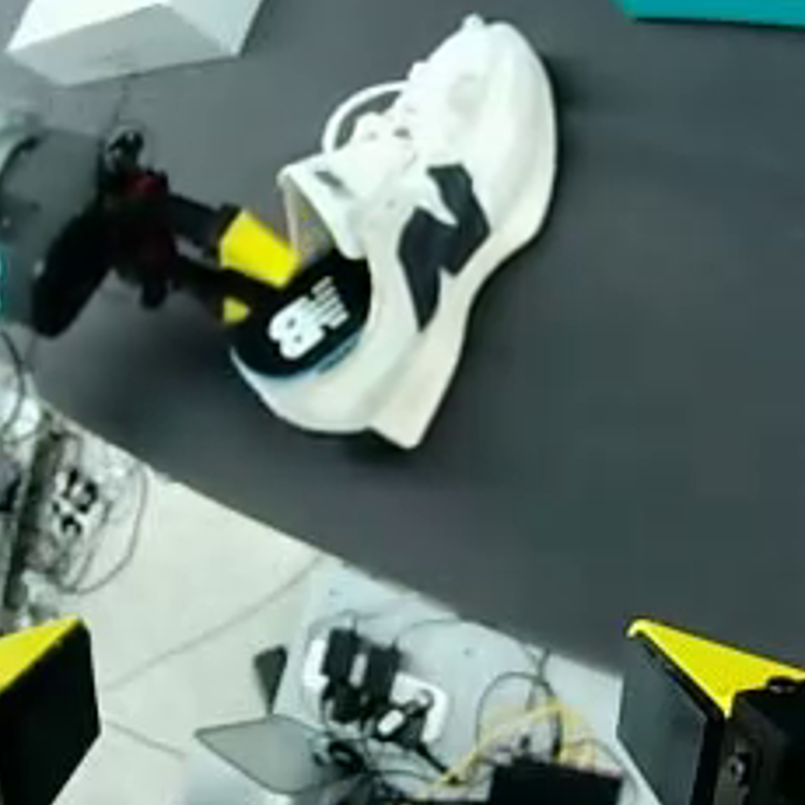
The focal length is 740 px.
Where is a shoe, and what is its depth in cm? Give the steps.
Position in the image: (421, 194)
Edges: (294, 165), (489, 274)
Size in the image = √((489 - 294)² + (274 - 165)²) = 223 px
Actual size ≈ 13.6 cm
Distance from the camera = focal length × actual size / size in the image = 740 × 13.6 / 223 = 45.1 cm
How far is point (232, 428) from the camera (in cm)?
56.7
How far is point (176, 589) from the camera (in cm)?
163.6
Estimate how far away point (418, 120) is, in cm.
43.4
